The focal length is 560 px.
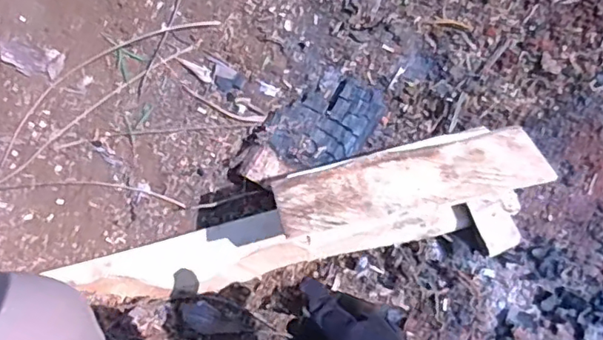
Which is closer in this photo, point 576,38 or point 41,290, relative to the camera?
point 41,290

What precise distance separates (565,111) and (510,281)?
252mm

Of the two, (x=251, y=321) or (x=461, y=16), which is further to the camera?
(x=461, y=16)

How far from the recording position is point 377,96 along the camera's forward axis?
0.808 m

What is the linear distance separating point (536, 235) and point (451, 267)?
5.38 inches

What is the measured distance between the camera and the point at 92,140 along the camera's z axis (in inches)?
31.55

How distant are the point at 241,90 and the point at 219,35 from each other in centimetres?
8.4

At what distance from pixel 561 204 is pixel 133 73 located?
2.059ft

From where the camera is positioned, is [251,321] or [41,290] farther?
[251,321]

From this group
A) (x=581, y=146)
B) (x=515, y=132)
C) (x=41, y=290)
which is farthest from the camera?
(x=581, y=146)

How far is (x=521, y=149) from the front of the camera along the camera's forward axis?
2.255ft

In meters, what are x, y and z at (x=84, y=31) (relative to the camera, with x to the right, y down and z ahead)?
(-0.309, -0.198, 0.803)

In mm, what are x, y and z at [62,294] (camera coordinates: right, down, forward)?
(-178, 93, 421)

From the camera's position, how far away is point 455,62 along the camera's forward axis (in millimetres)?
836

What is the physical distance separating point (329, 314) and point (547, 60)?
1.767ft

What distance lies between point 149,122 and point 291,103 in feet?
0.683

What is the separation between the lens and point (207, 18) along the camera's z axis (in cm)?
82.8

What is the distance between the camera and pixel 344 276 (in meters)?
0.759

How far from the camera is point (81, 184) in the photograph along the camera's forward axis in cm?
80.3

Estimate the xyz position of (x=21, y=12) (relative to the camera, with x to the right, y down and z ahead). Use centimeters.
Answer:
(-39.3, -22.0, 79.0)

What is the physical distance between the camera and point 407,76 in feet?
2.764

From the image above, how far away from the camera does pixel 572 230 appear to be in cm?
76.8

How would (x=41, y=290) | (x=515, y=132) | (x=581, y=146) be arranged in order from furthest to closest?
(x=581, y=146)
(x=515, y=132)
(x=41, y=290)
